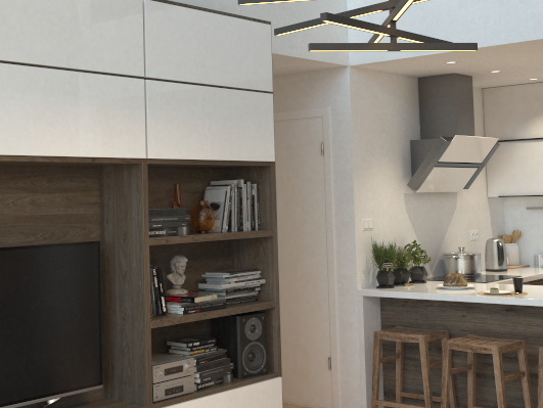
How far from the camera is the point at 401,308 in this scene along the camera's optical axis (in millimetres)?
6387

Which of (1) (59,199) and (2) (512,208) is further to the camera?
(2) (512,208)

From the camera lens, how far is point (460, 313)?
6.11 metres

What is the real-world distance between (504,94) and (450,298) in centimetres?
261

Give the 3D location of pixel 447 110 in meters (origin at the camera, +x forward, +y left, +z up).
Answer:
(6.94, -1.33, 0.71)

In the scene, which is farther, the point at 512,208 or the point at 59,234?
the point at 512,208

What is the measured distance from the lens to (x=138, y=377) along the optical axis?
4346mm

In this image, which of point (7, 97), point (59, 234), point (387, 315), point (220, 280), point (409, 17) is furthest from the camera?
point (387, 315)

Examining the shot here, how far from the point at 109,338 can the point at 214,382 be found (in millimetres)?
629

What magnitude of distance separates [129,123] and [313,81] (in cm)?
255

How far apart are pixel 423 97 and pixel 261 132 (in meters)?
2.44

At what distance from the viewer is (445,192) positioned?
7378mm

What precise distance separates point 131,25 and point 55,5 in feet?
1.49

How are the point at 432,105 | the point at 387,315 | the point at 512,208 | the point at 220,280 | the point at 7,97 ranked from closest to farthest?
1. the point at 7,97
2. the point at 220,280
3. the point at 387,315
4. the point at 432,105
5. the point at 512,208

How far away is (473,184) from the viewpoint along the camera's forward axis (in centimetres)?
778

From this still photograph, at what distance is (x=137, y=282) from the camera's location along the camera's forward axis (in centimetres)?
434

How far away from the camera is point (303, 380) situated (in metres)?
6.64

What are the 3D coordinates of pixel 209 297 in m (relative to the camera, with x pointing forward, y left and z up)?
(4.73, 0.33, -0.48)

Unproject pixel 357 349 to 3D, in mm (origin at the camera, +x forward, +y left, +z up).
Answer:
(6354, -584, -990)

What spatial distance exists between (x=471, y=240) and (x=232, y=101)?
355cm

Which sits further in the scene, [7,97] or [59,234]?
[59,234]

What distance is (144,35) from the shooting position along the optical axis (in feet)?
14.2

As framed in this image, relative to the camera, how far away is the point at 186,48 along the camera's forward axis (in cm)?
454
